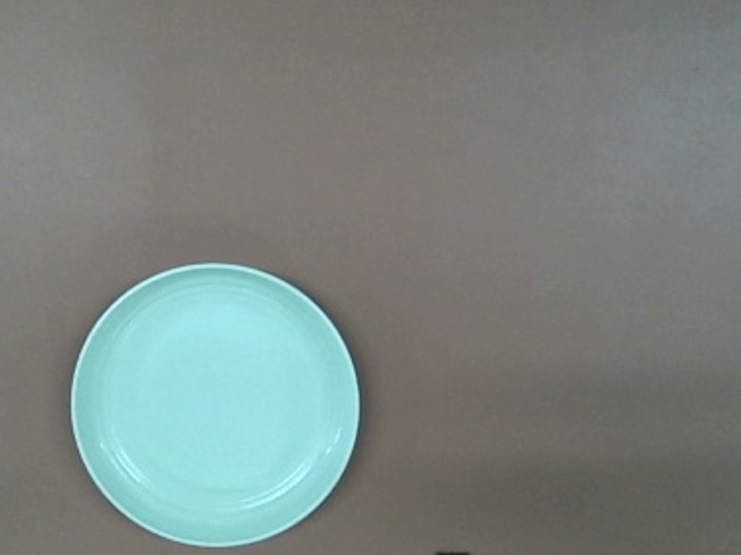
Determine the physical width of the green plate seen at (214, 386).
Approx. 19.8 cm.
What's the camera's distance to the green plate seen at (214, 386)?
Approx. 54.5 cm.
